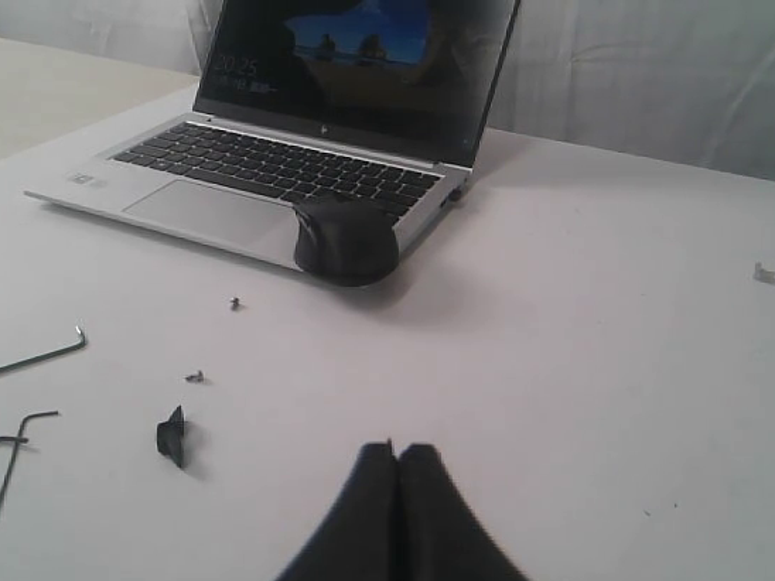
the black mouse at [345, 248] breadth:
6.5 cm
